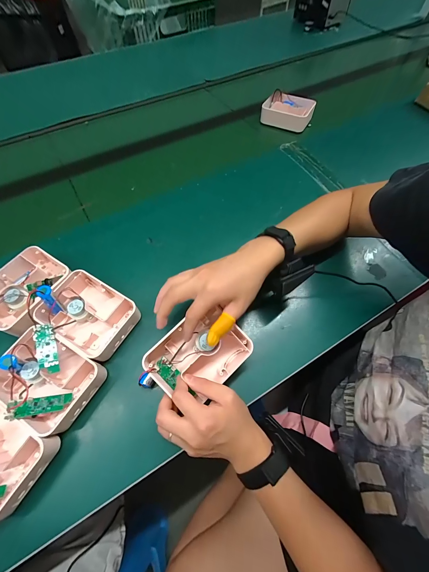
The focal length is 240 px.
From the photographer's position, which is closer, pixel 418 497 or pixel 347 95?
pixel 418 497

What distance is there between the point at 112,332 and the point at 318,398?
0.399 m

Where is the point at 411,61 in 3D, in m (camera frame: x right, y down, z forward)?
(0.706, -0.805, 0.863)

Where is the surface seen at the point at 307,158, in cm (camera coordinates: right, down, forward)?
(22.5, -30.8, 58.2)

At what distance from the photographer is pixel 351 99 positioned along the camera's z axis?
2.780ft

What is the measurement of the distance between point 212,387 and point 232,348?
7.0 centimetres

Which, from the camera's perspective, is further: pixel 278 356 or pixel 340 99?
pixel 340 99

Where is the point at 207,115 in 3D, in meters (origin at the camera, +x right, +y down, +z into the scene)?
(-0.024, -0.564, 0.795)

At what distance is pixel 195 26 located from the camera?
1087mm

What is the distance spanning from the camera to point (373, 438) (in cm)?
29.2

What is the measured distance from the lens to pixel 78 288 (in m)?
0.399

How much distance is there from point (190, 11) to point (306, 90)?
677 millimetres

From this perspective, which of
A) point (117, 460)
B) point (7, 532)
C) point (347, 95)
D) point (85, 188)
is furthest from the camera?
point (347, 95)

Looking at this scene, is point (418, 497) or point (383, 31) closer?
point (418, 497)

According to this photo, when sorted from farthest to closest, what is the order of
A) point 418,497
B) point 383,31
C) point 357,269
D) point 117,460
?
point 383,31 > point 357,269 > point 117,460 > point 418,497

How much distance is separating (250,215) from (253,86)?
682 millimetres

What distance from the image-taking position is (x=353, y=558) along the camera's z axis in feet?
0.845

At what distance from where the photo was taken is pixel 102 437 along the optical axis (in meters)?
0.351

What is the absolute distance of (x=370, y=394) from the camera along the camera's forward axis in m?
0.319

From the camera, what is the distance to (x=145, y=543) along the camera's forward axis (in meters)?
0.678

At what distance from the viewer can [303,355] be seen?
0.382 m

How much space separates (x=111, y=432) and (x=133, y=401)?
0.048m

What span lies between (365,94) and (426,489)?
1.129 metres
